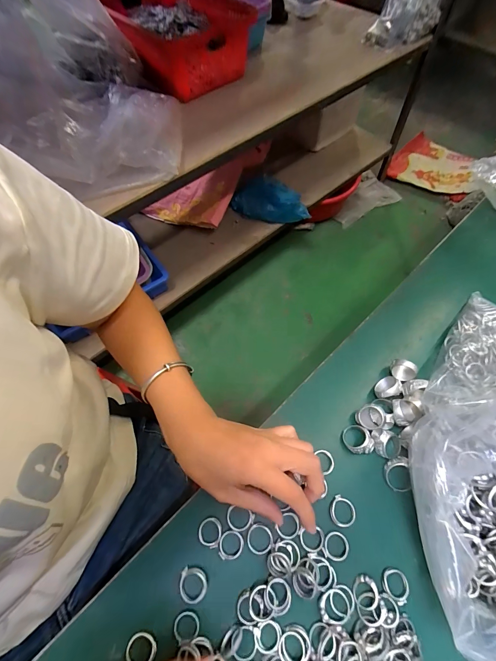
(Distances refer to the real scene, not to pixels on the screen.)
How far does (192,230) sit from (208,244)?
8.6cm

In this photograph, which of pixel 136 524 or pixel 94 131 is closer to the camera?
pixel 136 524

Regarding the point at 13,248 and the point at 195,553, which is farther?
the point at 195,553

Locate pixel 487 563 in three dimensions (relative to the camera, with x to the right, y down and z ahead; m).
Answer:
(0.176, 0.171, 0.219)

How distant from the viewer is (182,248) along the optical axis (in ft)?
3.483

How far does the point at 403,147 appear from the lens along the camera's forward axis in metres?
1.446

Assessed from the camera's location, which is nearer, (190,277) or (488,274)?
(488,274)

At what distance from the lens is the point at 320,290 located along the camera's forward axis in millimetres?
1201

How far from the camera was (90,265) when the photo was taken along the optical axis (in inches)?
9.41

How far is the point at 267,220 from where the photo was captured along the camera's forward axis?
109.5cm

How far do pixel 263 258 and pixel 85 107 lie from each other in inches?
29.14

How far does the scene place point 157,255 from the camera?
1031mm

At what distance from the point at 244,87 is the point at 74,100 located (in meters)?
0.437

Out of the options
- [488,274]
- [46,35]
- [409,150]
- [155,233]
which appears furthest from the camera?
[409,150]

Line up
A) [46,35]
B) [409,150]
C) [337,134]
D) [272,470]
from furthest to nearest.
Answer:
[409,150]
[337,134]
[46,35]
[272,470]

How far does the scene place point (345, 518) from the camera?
0.266 m

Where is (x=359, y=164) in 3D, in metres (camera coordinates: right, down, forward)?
(0.452, -0.676, 1.203)

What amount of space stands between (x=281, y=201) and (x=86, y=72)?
2.099ft

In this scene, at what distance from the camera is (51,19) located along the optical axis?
0.727 meters

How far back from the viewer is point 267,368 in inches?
46.05

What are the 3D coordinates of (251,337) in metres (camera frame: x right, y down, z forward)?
(0.013, 0.025, 1.189)

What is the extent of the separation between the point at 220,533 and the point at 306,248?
1.179 meters

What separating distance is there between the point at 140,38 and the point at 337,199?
2.690 feet
